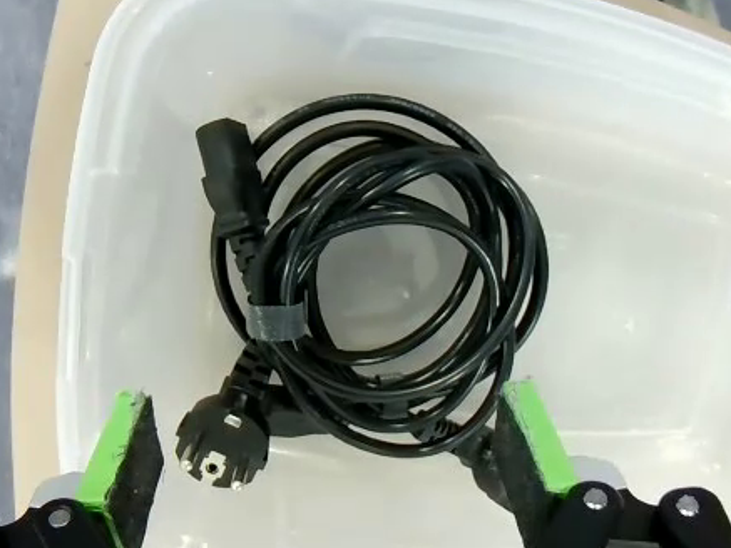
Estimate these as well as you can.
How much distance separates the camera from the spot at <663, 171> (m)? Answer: about 0.262 meters
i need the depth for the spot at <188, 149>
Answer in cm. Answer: about 22.4 centimeters
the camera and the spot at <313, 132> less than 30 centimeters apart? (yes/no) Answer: yes
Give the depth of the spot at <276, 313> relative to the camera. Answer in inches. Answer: about 8.1 inches
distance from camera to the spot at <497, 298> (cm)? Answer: about 22.5 centimeters
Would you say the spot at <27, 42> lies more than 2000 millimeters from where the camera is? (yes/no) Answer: no
